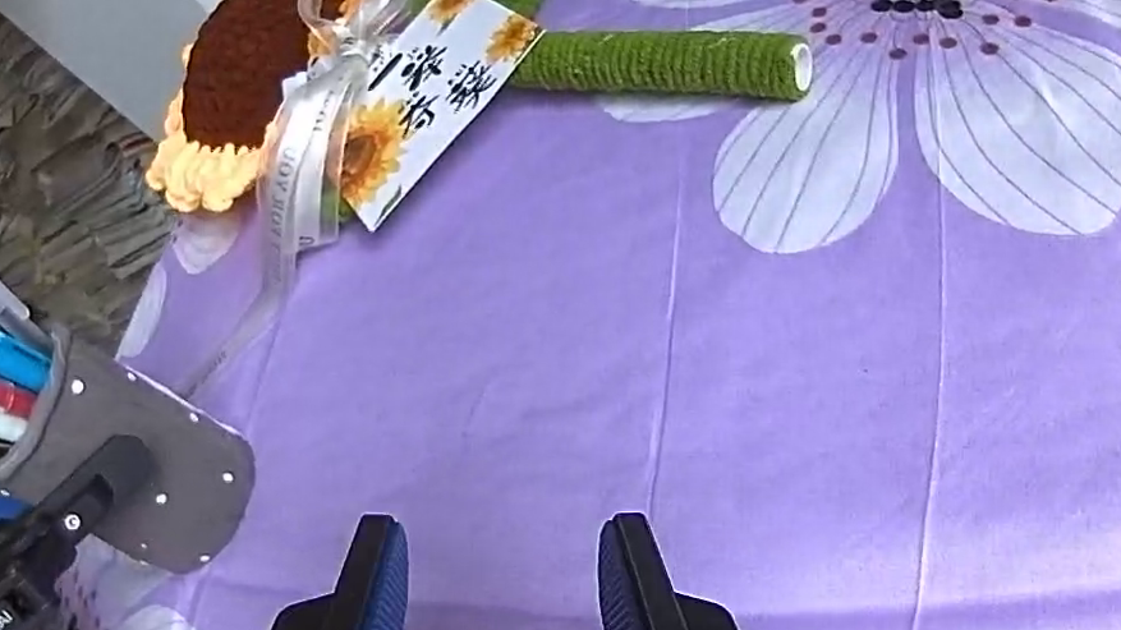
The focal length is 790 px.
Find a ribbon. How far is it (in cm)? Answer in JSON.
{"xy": [307, 147], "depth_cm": 33.0}
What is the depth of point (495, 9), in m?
0.323
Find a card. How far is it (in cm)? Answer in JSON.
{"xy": [456, 55], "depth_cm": 32.8}
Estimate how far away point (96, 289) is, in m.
1.451
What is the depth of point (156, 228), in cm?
123.0
